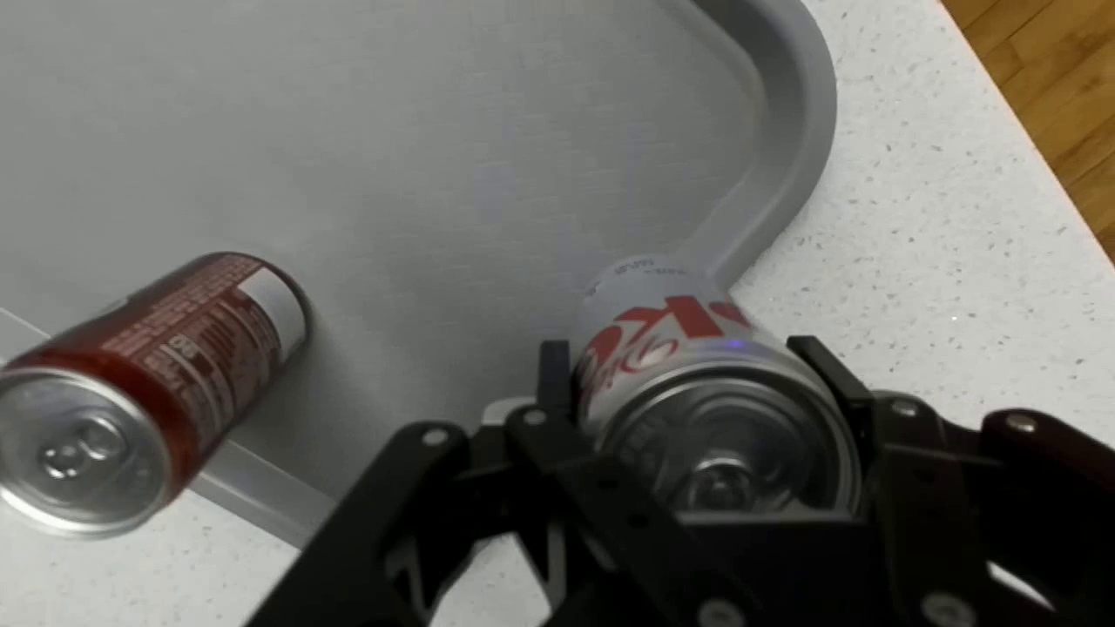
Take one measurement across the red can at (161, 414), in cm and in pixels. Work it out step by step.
Actual size ≈ 5.5 cm
Opposite edges: (105, 311), (195, 475)
Apparent size = √((195 − 105)² + (475 − 311)²) = 187 px
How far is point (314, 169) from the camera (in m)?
0.25
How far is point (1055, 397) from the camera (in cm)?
29.1
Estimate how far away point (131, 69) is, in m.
0.23
